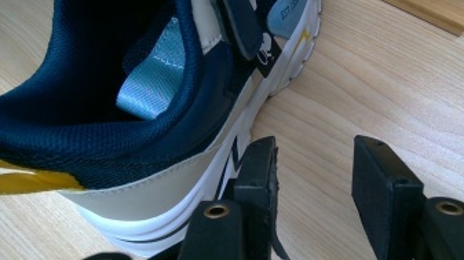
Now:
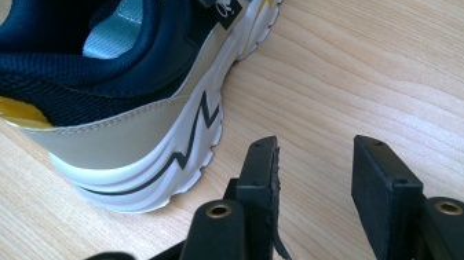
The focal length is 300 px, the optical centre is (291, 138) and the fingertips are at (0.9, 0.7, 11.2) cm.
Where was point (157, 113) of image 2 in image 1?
[190, 168]
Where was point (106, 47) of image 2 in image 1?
[142, 97]
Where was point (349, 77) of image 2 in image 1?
[385, 123]
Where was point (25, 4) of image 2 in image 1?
[61, 49]
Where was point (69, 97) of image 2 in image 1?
[105, 167]
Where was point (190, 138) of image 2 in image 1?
[219, 184]
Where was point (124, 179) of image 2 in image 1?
[153, 229]
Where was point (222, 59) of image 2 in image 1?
[255, 101]
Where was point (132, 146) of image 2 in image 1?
[163, 200]
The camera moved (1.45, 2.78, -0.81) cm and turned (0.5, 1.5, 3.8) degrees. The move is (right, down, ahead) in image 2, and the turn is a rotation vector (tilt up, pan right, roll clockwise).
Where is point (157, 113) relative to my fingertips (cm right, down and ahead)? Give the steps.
Same point in image 1: (190, 168)
Lens distortion: small
Corrected for the turn = (190, 168) rotated by (-0.5, -1.5, -3.8) degrees = (183, 178)
Parallax in y = 178 - 113 = 65 px
Pixels from centre = 178 - 138 = 40 px
Depth = (focal length * move down - pixels from centre * move ahead) / parallax = (300 * 2.78 - 40 * (-0.81)) / 65 = (834 - (-32.4)) / 65 = 866.4 / 65 = 13.3 cm
Right of the camera = (x - centre x) * depth / focal length = (157 - 291) * 13.3 / 300 = -5.9 cm
Down from the camera = (y - centre y) * depth / focal length = (113 - 138) * 13.3 / 300 = -1.1 cm
From the fingertips = (right, down, depth) - fingertips = (-5.9, -1.1, 13.3) - (0.9, 0.7, 11.2) = (-6.8, -1.8, 2.1) cm
If I closed now, would that point be between the fingertips? no
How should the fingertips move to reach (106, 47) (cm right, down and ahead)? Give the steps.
Same point in image 1: (142, 97)
Lens distortion: small
Corrected for the turn = (142, 97) rotated by (-0.5, -1.5, -3.8) degrees = (130, 109)
Parallax in y = 109 - 47 = 62 px
Pixels from centre = 109 - 138 = -29 px
Depth = (focal length * move down - pixels from centre * move ahead) / parallax = (300 * 2.78 - (-29) * (-0.81)) / 62 = (834 - 23.49) / 62 = 810.51 / 62 = 13.1 cm
Right of the camera = (x - centre x) * depth / focal length = (106 - 291) * 13.1 / 300 = -8.1 cm
Down from the camera = (y - centre y) * depth / focal length = (47 - 138) * 13.1 / 300 = -4.0 cm
From the fingertips = (right, down, depth) - fingertips = (-8.1, -4.0, 13.1) - (0.9, 0.7, 11.2) = (-9.0, -4.7, 1.9) cm
If I closed now, would that point be between the fingertips? no
